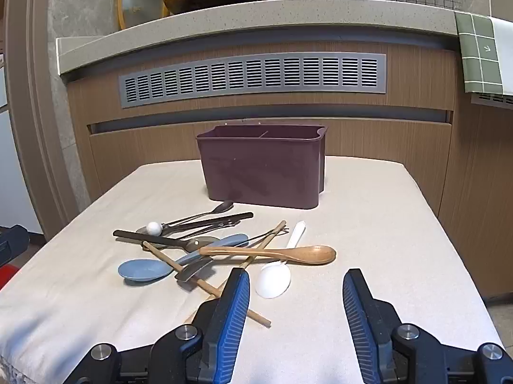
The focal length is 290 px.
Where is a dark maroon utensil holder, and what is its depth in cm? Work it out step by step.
Pixel: (252, 164)
Endpoints: (201, 161), (323, 167)
Apparent span = √((323 − 201)² + (167 − 161)²) = 122 px
True span ≈ 18.4 cm
Depth = focal length × true span / apparent span = 290 × 18.4 / 122 = 43.7 cm
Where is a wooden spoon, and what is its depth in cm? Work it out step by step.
Pixel: (316, 254)
Endpoints: (201, 255), (336, 255)
Apparent span = 336 − 201 = 135 px
True span ≈ 14.6 cm
Depth = focal length × true span / apparent span = 290 × 14.6 / 135 = 31.4 cm
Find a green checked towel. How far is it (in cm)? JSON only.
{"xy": [509, 59], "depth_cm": 42.3}
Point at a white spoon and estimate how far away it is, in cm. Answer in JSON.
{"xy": [273, 280], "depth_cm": 28.8}
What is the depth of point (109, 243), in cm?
35.4
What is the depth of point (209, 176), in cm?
44.2
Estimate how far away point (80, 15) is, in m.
0.543
